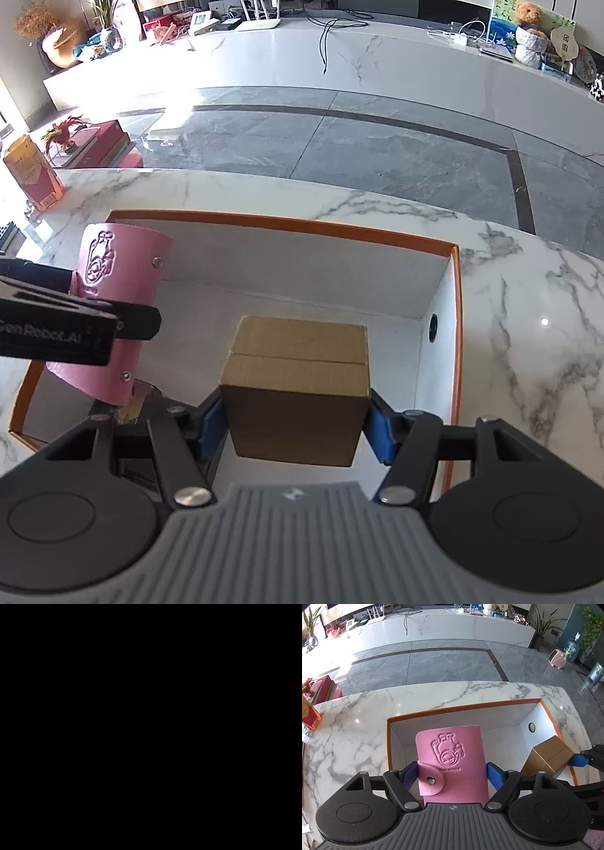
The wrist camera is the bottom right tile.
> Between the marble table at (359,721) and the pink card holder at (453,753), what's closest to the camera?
the pink card holder
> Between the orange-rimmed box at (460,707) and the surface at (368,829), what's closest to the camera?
the surface at (368,829)
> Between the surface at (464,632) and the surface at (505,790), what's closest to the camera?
the surface at (505,790)
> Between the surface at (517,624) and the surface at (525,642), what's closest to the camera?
the surface at (517,624)
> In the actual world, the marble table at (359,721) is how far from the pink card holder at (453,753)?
30.6cm
